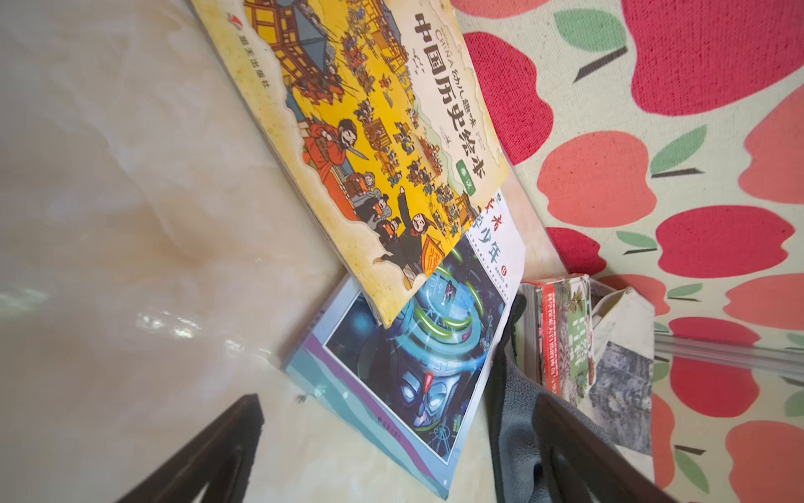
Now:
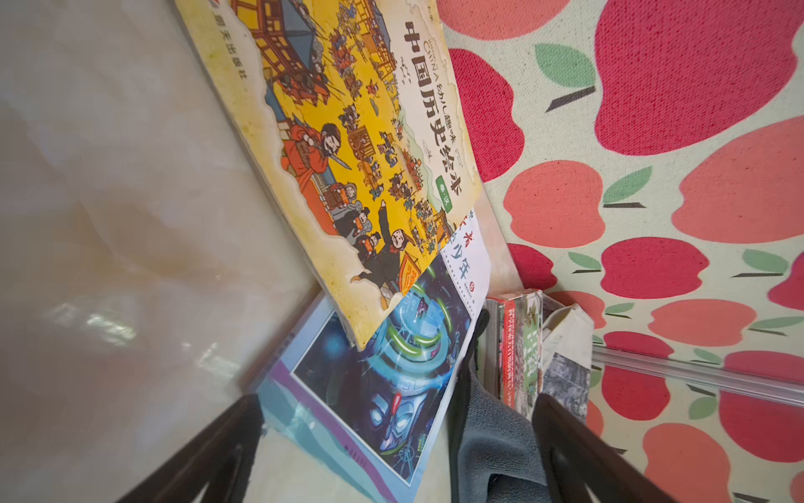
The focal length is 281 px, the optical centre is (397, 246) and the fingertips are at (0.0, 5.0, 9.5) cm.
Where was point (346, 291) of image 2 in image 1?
[369, 272]
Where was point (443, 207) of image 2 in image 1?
[466, 191]
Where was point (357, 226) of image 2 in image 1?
[376, 212]
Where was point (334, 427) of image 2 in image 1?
[367, 399]
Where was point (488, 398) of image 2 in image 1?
[525, 381]
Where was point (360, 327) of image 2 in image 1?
[385, 305]
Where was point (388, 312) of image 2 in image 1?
[412, 292]
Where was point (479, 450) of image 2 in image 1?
[520, 436]
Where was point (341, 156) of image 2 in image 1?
[358, 148]
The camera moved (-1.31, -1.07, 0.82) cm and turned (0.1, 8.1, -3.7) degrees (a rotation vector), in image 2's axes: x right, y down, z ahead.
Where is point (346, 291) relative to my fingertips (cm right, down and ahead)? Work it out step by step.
In image 1: (369, 272)
Lens distortion: small
Without the rotation = (369, 272) rotated by (-0.1, -8.1, 3.7) degrees = (326, 270)
Disparity in y = 270 - 291 = -21 px
Pixels from centre = 270 - 246 = 24 px
Depth = (focal length · move down - pixels from centre · move ahead) / disparity = (281 · (-1.07) - 24 · 0.82) / (-21) = (-300.67 - 19.68) / (-21) = -320.35 / (-21) = 15.3 cm
Right of the camera ≈ -2.8 cm
Down from the camera ≈ 2.3 cm
From the fingertips = (right, down, depth) - fingertips = (-2.8, 2.3, 15.3) - (0.0, 5.0, 9.5) = (-2.8, -2.7, 5.8) cm
Would closing now pinch that exact spot? no
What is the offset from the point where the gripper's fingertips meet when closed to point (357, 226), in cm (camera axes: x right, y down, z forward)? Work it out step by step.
In image 1: (376, 212)
Lens distortion: small
Without the rotation = (376, 212) rotated by (-0.1, -8.1, 3.7) degrees = (338, 209)
Disparity in x = 338 - 357 = -19 px
Pixels from centre = 338 - 397 = -59 px
Depth = (focal length · move right - pixels from centre · move ahead) / disparity = (281 · (-1.31) - (-59) · 0.82) / (-19) = (-368.11 - (-48.38)) / (-19) = -319.73 / (-19) = 16.8 cm
Right of the camera = (x - centre x) · depth / focal length = (357 - 397) · 16.8 / 281 = -2.4 cm
Down from the camera = (y - centre y) · depth / focal length = (226 - 246) · 16.8 / 281 = -1.2 cm
From the fingertips = (right, down, depth) - fingertips = (-2.4, -1.2, 16.8) - (0.0, 5.0, 9.5) = (-2.4, -6.2, 7.3) cm
Would closing now pinch that exact spot? no
